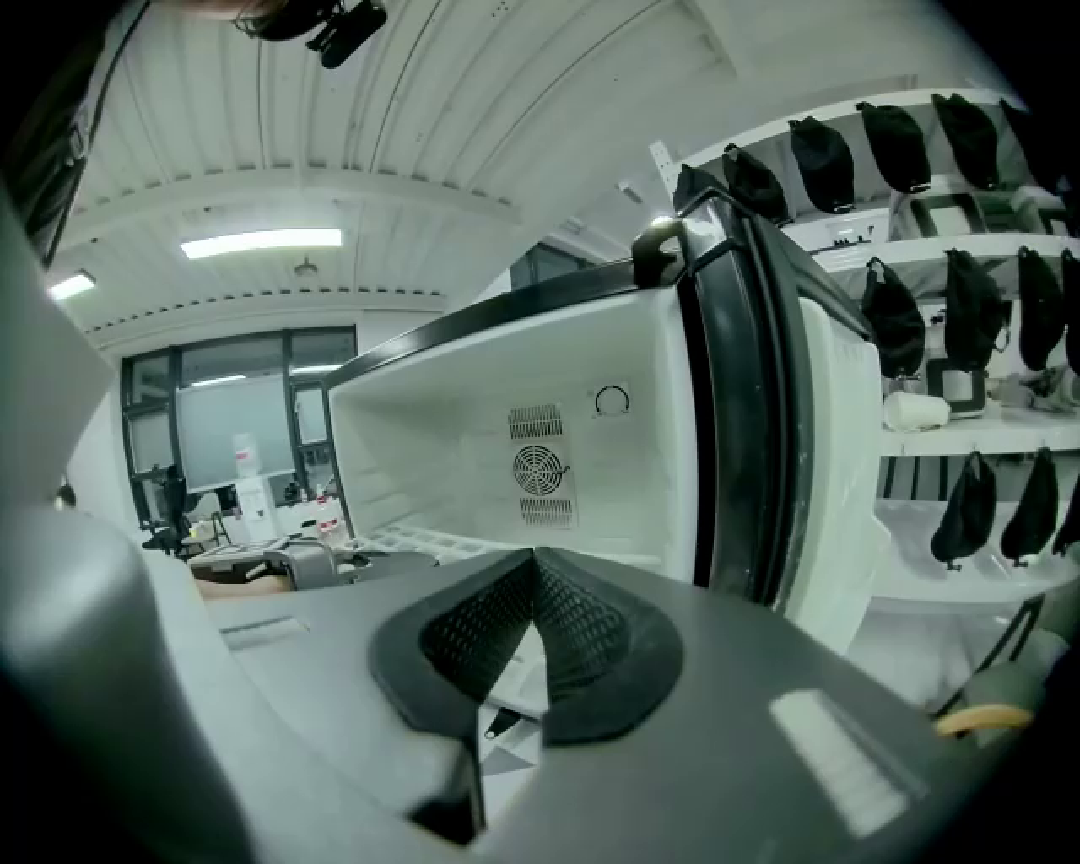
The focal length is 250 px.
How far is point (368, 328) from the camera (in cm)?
307.4
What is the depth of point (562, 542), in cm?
40.9
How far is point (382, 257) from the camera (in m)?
2.261
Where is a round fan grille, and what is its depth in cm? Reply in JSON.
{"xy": [537, 469], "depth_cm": 41.6}
